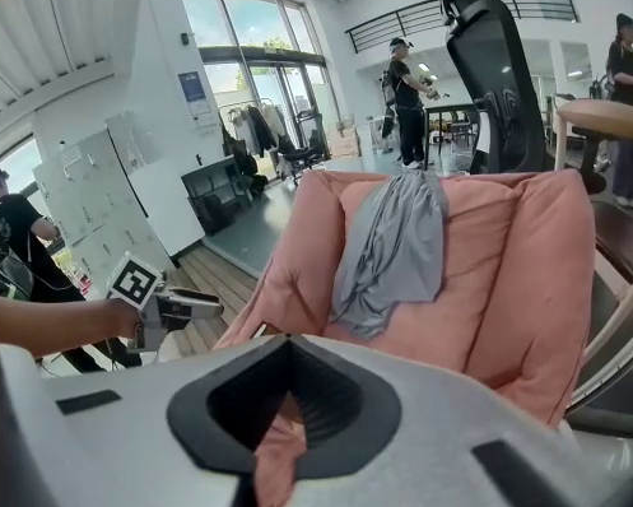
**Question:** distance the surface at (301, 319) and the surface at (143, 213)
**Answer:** It's about 2162 mm.

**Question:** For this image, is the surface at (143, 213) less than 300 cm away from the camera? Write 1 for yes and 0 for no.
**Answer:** 1

